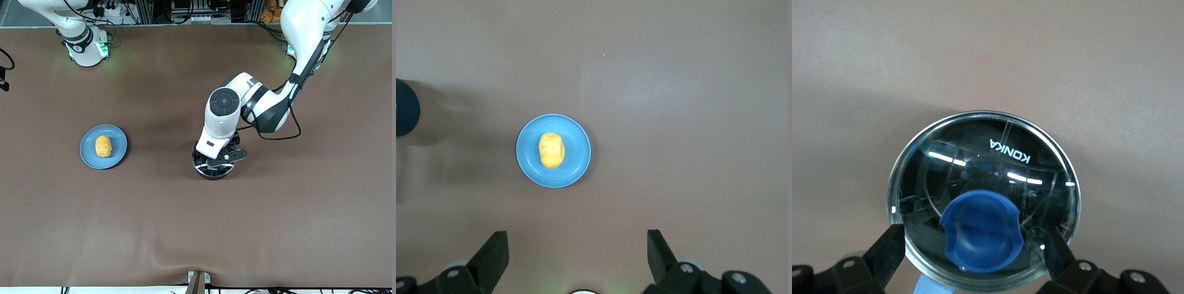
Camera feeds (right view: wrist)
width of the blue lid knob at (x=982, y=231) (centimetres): 5.1
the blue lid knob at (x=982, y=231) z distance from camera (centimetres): 16.5
